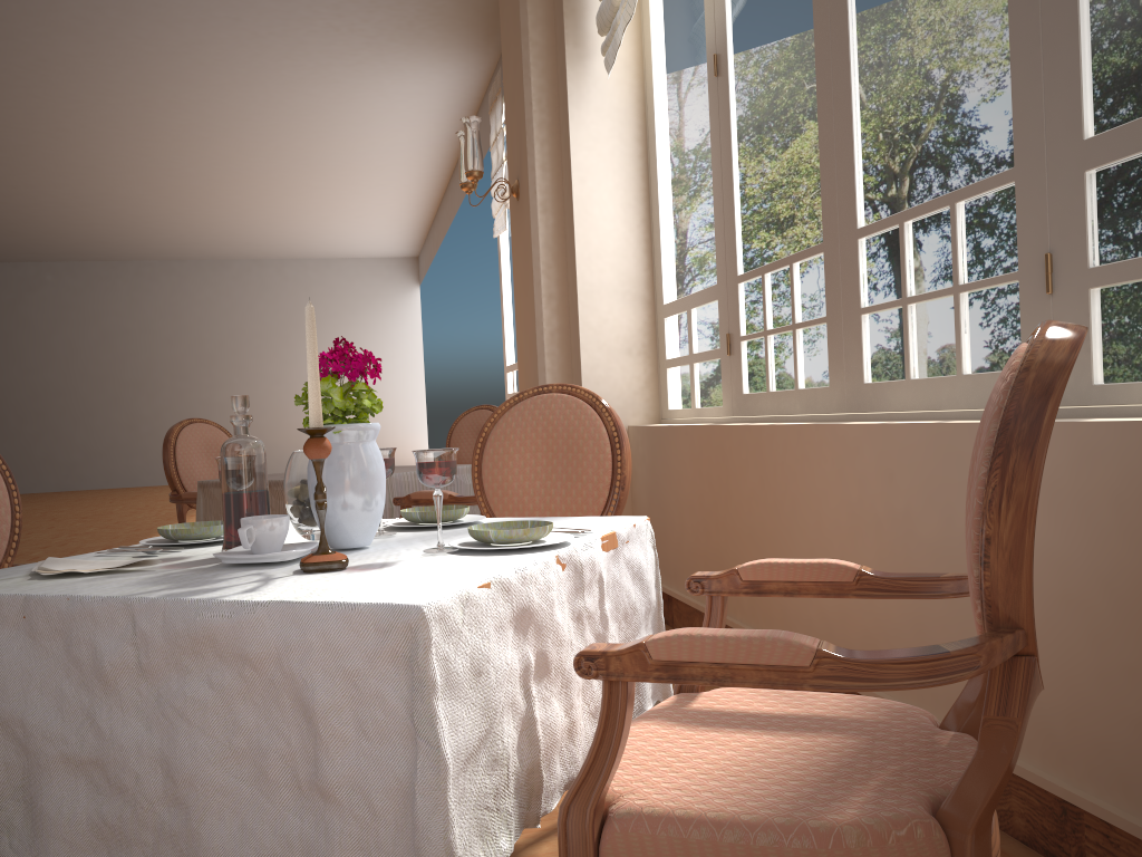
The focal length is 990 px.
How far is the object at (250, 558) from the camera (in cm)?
131.4
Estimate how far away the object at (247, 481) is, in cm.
139.7
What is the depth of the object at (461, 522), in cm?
167.9
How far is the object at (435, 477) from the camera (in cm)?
131.1
